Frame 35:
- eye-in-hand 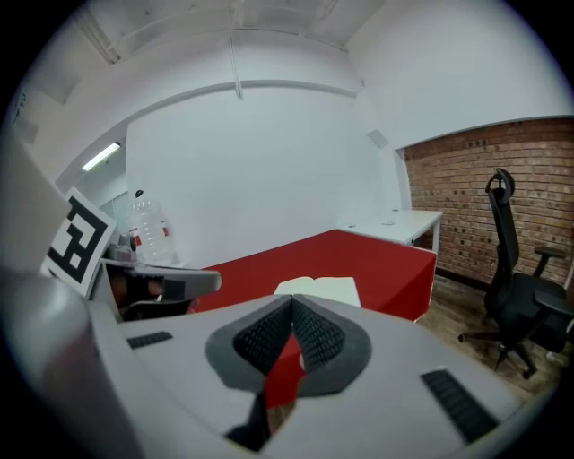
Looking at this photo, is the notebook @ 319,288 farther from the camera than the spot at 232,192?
No

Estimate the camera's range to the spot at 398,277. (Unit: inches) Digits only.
15.1

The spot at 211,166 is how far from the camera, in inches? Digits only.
32.5

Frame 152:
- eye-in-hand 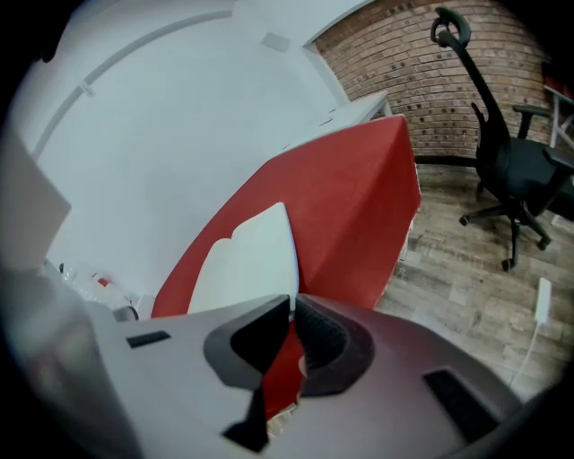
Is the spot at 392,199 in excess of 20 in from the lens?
No

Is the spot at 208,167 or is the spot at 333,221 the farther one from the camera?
spot at 208,167

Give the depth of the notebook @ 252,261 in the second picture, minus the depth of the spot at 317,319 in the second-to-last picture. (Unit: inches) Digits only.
4.2

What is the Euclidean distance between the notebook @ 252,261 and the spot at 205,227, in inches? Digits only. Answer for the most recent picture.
25.9

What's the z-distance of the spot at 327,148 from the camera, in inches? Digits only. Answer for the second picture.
13.6

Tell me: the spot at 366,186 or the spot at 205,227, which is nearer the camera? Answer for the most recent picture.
spot at 366,186

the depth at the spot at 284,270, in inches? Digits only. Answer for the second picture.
5.6

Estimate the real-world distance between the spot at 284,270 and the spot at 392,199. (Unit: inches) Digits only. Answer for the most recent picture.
8.6

